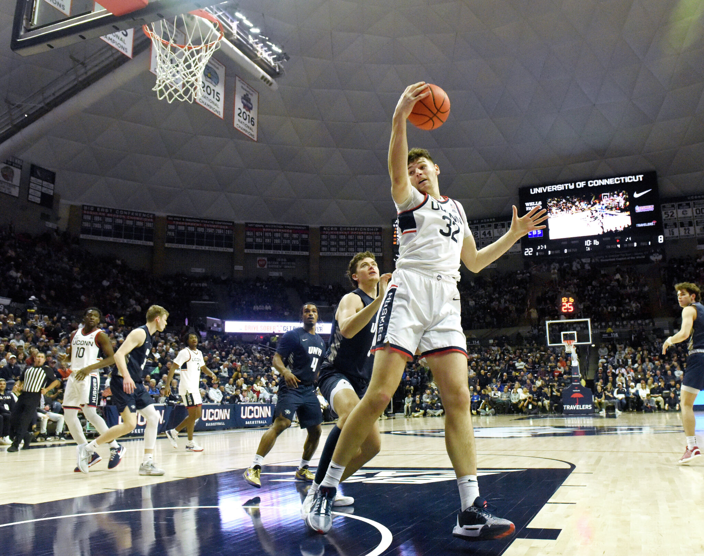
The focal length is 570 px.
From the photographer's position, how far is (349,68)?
25.2 m

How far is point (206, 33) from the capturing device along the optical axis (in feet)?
52.9

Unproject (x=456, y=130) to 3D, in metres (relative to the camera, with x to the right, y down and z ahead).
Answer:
(5.07, -7.16, 27.61)

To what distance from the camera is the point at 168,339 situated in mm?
23453

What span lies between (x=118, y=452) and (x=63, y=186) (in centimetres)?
2428

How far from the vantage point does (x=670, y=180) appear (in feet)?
91.7

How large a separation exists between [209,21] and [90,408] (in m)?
12.0

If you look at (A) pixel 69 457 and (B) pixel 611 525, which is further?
(A) pixel 69 457

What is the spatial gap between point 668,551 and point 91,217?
30387 mm

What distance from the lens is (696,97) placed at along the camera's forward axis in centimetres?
2375

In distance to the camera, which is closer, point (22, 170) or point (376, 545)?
point (376, 545)

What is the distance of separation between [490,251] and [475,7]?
21.5 m

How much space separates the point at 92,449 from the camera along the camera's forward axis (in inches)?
262

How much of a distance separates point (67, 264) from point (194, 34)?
14.7m

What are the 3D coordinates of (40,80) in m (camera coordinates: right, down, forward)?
(-12.03, -7.64, 21.92)

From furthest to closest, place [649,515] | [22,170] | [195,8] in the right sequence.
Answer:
[22,170] > [195,8] > [649,515]

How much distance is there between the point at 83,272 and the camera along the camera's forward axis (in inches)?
1057

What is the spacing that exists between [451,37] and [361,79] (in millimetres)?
4333

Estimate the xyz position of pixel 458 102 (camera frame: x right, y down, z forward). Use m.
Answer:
(4.91, -8.13, 26.27)

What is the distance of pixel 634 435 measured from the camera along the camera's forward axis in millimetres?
10164

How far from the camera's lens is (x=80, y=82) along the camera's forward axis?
20.1 m

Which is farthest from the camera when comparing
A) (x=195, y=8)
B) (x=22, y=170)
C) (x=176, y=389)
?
(x=22, y=170)
